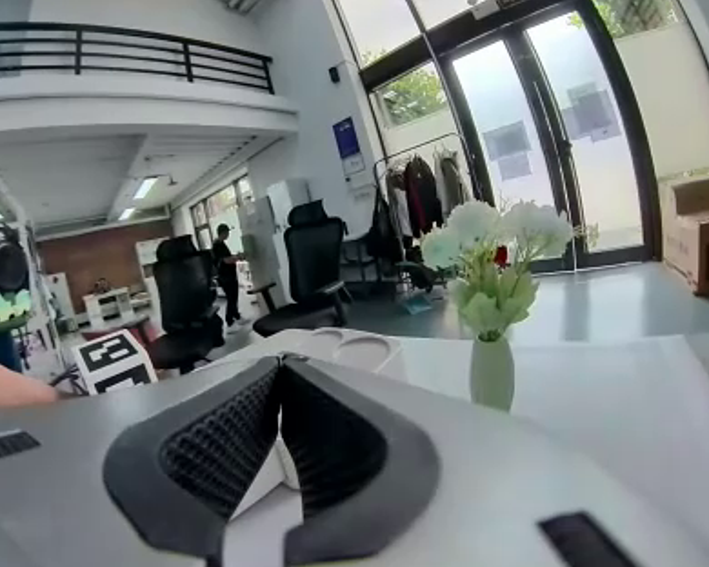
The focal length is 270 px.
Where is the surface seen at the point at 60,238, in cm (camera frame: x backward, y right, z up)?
(-312.8, -513.5, 47.5)

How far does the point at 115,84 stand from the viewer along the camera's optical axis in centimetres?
135.5

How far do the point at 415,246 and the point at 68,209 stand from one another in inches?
224.21

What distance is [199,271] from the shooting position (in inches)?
69.63

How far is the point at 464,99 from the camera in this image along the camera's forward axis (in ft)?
7.985

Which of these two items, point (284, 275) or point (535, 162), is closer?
point (535, 162)

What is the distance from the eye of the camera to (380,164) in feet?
9.618

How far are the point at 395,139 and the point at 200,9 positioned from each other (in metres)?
3.221

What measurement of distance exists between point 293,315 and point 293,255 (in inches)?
18.40

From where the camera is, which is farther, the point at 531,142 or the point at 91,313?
the point at 91,313

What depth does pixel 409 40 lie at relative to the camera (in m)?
2.362

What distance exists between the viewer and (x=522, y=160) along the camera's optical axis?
241.3 cm

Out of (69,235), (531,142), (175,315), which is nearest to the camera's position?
(175,315)

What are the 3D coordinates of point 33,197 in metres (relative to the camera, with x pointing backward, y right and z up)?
(-2.178, -4.644, 0.976)

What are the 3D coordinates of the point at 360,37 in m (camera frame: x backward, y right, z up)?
(-2.605, 0.254, 2.999)

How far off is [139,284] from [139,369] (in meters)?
5.638

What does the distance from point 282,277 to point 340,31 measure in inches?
132.19

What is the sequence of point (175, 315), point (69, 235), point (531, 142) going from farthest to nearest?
point (69, 235)
point (531, 142)
point (175, 315)

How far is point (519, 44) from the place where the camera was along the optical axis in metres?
1.928

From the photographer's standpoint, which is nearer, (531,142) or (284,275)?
(531,142)

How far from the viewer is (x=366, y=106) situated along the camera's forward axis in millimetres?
2813

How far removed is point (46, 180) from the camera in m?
2.008

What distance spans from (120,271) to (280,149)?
387.5 cm
